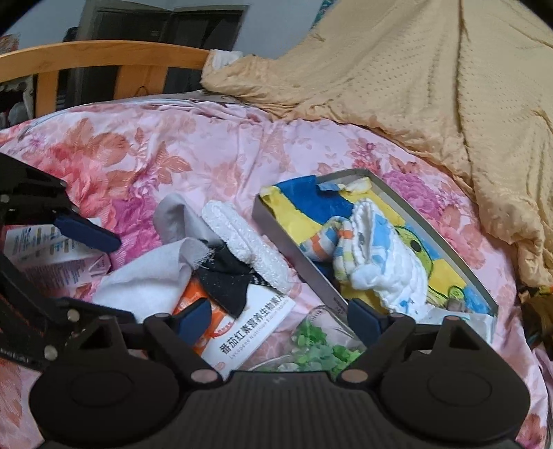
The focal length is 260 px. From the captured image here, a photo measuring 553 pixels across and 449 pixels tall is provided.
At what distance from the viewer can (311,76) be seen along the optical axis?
2.176 ft

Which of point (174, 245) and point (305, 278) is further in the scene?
point (305, 278)

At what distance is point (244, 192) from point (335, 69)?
577mm

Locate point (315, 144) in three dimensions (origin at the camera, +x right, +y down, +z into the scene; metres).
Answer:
(0.069, -0.185, 0.473)

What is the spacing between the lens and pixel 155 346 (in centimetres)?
7.1

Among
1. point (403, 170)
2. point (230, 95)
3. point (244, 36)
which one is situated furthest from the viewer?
point (244, 36)

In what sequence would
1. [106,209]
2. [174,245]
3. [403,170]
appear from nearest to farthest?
[174,245] → [106,209] → [403,170]

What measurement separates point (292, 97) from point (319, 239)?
1.511 feet

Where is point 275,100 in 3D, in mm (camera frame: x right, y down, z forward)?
(-11, -337, 555)

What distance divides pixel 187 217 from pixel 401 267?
0.650ft

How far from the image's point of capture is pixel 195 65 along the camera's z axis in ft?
1.64

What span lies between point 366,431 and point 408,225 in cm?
42.7

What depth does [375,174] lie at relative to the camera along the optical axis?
43.4 centimetres

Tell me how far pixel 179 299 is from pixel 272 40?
4.381 feet

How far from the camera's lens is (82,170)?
8.40 inches

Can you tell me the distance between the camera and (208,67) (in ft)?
1.67

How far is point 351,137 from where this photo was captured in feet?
1.64

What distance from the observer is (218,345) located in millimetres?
165

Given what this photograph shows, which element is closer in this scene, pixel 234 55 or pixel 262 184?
pixel 262 184

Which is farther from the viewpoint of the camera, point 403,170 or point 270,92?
point 270,92

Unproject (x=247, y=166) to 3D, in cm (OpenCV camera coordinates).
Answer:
(-5.1, -11.4, 38.6)

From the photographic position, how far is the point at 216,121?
1.287 ft

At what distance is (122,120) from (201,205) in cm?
16.6
